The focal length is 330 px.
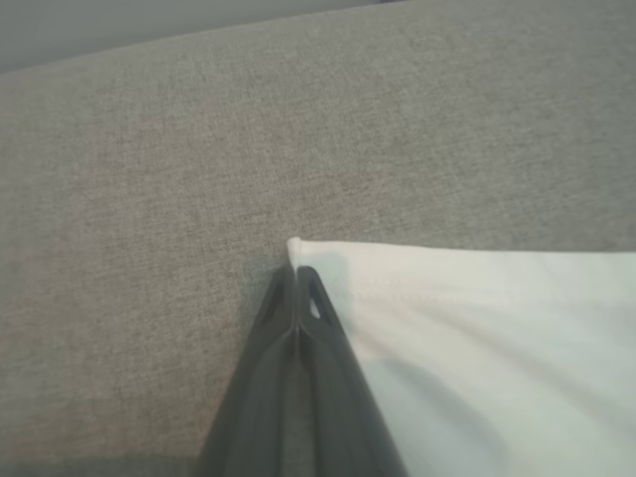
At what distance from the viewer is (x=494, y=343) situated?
10.2cm

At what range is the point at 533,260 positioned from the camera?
11.1 centimetres

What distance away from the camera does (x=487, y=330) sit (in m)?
0.103

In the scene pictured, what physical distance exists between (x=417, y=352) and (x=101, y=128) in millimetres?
136

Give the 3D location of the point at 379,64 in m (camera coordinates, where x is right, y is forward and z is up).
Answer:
(0.026, 0.137, 0.073)

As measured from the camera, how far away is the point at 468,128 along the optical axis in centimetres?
12.7

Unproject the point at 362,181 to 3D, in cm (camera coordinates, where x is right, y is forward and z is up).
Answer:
(1.6, 11.6, 2.0)

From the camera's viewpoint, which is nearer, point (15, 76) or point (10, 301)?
point (10, 301)

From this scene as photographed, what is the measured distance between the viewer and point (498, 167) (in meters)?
0.122

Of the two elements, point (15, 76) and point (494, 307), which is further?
point (15, 76)

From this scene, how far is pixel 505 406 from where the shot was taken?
96mm

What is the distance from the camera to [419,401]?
3.75 inches

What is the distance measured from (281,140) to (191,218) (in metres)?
0.043

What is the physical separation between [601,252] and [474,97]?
7.3 cm

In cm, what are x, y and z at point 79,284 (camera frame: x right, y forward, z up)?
(-7.4, 9.7, -1.4)

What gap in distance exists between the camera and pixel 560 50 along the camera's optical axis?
149 mm

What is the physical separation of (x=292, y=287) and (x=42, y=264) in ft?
0.265

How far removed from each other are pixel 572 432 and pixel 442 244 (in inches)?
2.52

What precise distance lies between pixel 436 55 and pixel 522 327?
0.374 feet

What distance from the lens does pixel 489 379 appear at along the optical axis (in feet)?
0.323

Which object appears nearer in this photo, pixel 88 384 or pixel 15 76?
pixel 88 384
